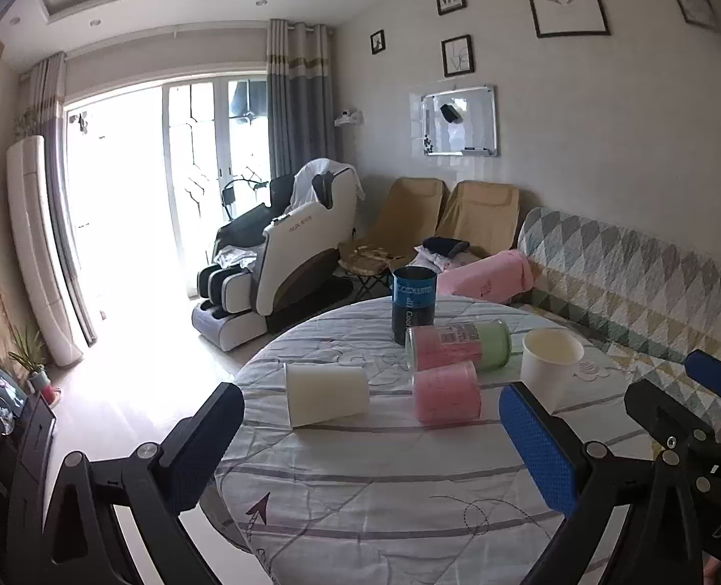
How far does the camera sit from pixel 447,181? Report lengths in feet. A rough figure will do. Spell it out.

six feet

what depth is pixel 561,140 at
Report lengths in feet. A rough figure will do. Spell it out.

four feet

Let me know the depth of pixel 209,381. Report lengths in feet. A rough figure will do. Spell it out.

five feet

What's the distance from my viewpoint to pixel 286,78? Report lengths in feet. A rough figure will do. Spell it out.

seven feet

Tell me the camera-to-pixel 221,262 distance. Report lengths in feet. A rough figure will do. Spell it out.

six feet

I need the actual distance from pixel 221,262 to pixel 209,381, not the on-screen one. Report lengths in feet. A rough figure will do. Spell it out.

three feet

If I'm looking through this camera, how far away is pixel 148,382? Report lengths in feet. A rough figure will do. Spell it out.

five feet

